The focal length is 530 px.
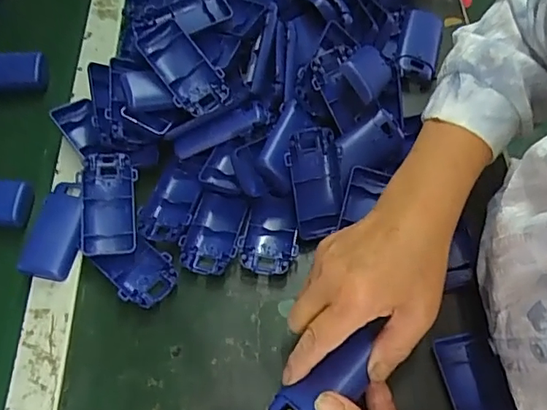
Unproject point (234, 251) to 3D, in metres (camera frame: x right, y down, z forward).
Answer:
(-0.033, 0.039, 0.446)

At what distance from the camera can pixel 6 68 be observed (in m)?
0.547

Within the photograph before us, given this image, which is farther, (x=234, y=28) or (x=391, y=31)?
(x=391, y=31)

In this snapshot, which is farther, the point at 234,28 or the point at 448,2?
the point at 448,2

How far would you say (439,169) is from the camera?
0.366m

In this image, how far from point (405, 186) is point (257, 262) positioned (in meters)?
0.147

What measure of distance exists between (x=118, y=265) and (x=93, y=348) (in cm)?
6.9

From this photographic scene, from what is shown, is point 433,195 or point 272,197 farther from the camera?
point 272,197

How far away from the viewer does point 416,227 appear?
33.8 centimetres

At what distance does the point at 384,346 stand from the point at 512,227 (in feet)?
0.362

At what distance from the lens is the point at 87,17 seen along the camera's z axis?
0.575 meters

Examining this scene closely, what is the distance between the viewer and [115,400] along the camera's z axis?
0.408m

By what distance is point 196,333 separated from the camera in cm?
43.1

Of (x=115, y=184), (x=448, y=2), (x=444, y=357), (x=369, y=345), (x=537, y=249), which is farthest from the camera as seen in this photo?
(x=448, y=2)

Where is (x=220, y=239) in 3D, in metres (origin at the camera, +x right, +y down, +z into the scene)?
(-0.047, 0.031, 0.467)

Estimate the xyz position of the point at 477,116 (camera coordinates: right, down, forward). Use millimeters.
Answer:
(141, -61, 364)

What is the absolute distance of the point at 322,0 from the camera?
49.1 cm

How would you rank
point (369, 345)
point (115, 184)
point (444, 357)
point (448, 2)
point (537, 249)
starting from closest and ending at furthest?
point (537, 249), point (369, 345), point (444, 357), point (115, 184), point (448, 2)

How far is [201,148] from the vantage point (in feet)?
1.583

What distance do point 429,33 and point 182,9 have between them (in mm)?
268

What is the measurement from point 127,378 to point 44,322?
0.275 ft

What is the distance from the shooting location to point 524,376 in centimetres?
32.7

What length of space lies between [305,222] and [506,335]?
0.593 ft
